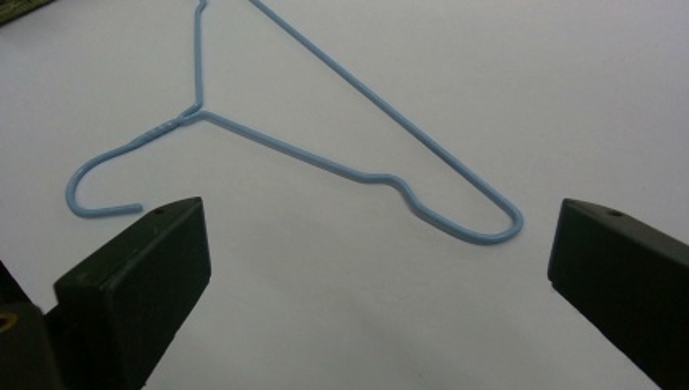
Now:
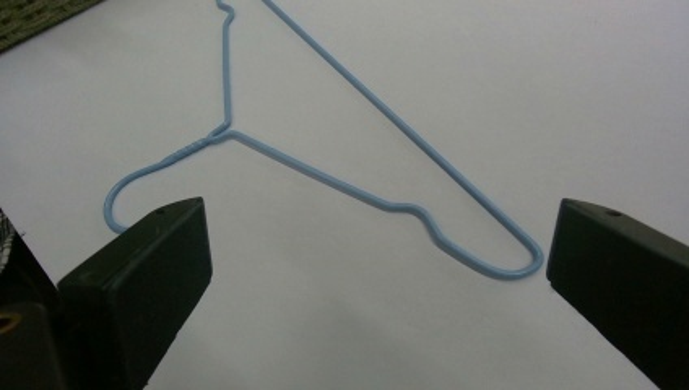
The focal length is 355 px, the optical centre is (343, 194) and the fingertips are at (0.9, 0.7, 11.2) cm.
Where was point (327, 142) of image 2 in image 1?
[302, 119]
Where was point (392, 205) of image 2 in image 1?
[367, 176]
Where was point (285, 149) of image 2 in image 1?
[259, 127]
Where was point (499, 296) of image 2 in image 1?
[480, 261]
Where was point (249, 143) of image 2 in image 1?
[222, 123]
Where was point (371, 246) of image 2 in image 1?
[347, 217]
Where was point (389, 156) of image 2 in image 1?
[364, 130]
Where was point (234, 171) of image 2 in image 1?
[206, 150]
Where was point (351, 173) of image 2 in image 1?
[326, 147]
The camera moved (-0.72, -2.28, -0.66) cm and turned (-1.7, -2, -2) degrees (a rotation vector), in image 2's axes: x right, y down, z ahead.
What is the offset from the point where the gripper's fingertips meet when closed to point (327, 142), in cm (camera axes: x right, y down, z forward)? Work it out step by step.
Same point in image 1: (302, 119)
Lens distortion: small
Without the rotation = (302, 119) rotated by (1.7, 2, 2) degrees = (317, 107)
Disparity in y = 107 - 142 = -35 px
Pixels from centre = 107 - 194 = -87 px
Depth = (focal length * move down - pixels from centre * move ahead) / disparity = (355 * (-2.28) - (-87) * (-0.66)) / (-35) = (-809.4 - 57.42) / (-35) = -866.82 / (-35) = 24.8 cm
Right of the camera = (x - centre x) * depth / focal length = (327 - 343) * 24.8 / 355 = -1.1 cm
Down from the camera = (y - centre y) * depth / focal length = (142 - 194) * 24.8 / 355 = -3.6 cm
From the fingertips = (right, down, depth) - fingertips = (-1.1, -3.6, 24.8) - (0.9, 0.7, 11.2) = (-2.0, -4.3, 13.6) cm
If I closed now, would that point be between the fingertips? no
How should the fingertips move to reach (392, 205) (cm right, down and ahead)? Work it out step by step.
Same point in image 1: (367, 176)
Lens distortion: small
Without the rotation = (367, 176) rotated by (1.7, 2, 2) degrees = (380, 166)
Disparity in y = 166 - 205 = -39 px
Pixels from centre = 166 - 194 = -28 px
Depth = (focal length * move down - pixels from centre * move ahead) / disparity = (355 * (-2.28) - (-28) * (-0.66)) / (-39) = (-809.4 - 18.48) / (-39) = -827.88 / (-39) = 21.2 cm
Right of the camera = (x - centre x) * depth / focal length = (392 - 343) * 21.2 / 355 = 2.9 cm
Down from the camera = (y - centre y) * depth / focal length = (205 - 194) * 21.2 / 355 = 0.7 cm
From the fingertips = (right, down, depth) - fingertips = (2.9, 0.7, 21.2) - (0.9, 0.7, 11.2) = (2.0, 0.0, 10.0) cm
If I closed now, would that point be between the fingertips? no
